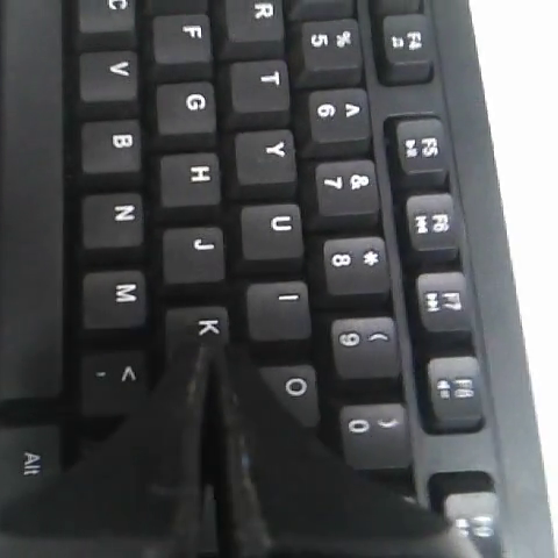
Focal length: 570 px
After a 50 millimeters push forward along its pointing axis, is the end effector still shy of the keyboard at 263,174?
No

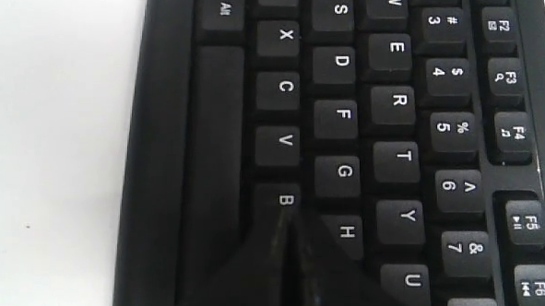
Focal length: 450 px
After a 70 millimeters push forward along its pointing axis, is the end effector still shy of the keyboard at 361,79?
No

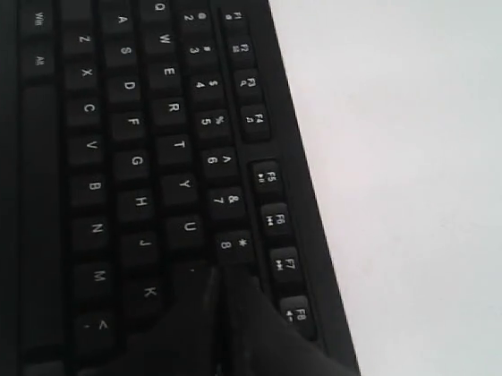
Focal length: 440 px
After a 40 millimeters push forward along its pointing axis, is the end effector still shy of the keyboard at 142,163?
Yes

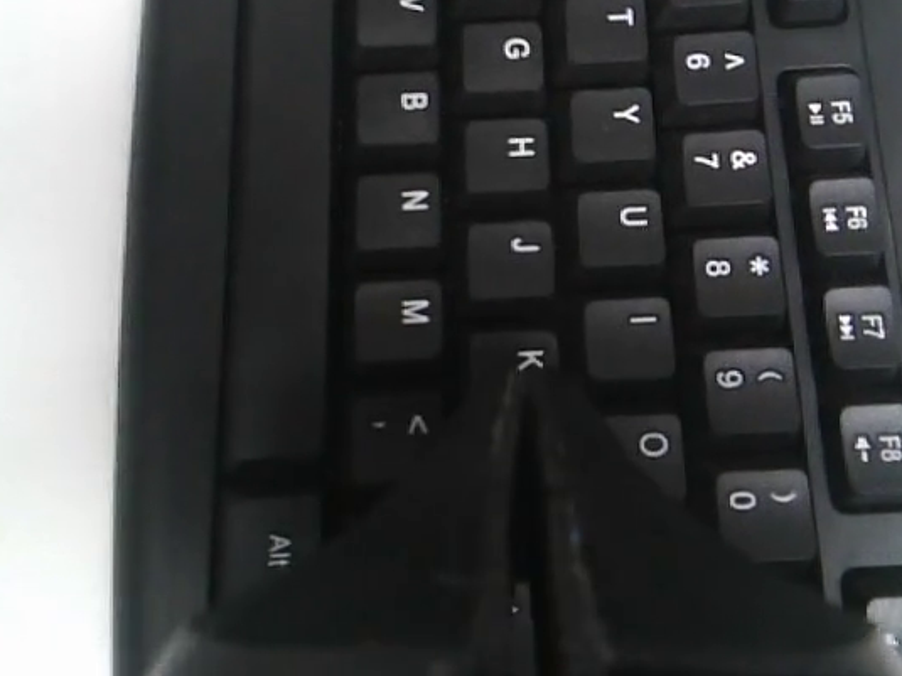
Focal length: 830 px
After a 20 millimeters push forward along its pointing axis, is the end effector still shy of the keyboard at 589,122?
Yes

